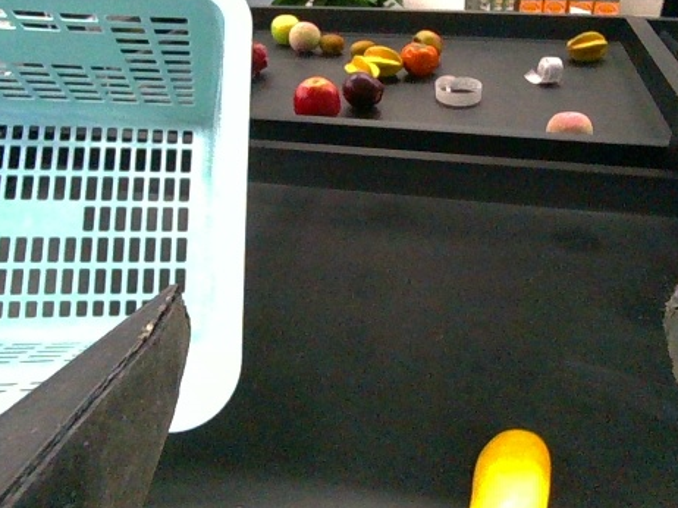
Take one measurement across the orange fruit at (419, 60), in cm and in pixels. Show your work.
Real size ~ 8.6 cm
Opposite edges: (401, 56), (438, 66)
Size in pixels = sqrt((438 - 401)**2 + (66 - 56)**2) = 38 px
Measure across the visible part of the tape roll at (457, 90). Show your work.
Real size ~ 9.6 cm
Opposite edges: (435, 91), (482, 91)
Size in pixels = 482 - 435 = 47 px
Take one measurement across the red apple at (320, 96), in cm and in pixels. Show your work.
Real size ~ 9.0 cm
Opposite edges: (294, 96), (341, 96)
Size in pixels = 341 - 294 = 47 px
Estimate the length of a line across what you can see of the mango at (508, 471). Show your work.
Real size ~ 6.5 cm
Opposite edges: (474, 471), (551, 471)
Size in pixels = 551 - 474 = 77 px
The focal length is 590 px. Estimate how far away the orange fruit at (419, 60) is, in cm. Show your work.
Depth = focal length * real size / size in pixels = 590 * 8.6 / 38 = 133.5 cm
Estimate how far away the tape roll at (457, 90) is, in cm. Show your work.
Depth = focal length * real size / size in pixels = 590 * 9.6 / 47 = 120.5 cm
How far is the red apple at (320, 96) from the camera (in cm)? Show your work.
Depth = focal length * real size / size in pixels = 590 * 9.0 / 47 = 113.0 cm
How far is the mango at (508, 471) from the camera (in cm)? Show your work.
Depth = focal length * real size / size in pixels = 590 * 6.5 / 77 = 49.8 cm
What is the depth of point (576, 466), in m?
0.535
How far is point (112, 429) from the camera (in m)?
0.075
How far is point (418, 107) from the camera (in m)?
1.180
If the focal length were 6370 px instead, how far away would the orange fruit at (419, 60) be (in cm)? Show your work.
Depth = focal length * real size / size in pixels = 6370 * 8.6 / 38 = 1441.6 cm
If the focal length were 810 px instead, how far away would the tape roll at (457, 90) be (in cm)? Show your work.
Depth = focal length * real size / size in pixels = 810 * 9.6 / 47 = 165.4 cm
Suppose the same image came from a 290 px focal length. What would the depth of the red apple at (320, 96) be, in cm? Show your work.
Depth = focal length * real size / size in pixels = 290 * 9.0 / 47 = 55.5 cm
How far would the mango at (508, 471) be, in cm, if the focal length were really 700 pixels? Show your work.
Depth = focal length * real size / size in pixels = 700 * 6.5 / 77 = 59.1 cm
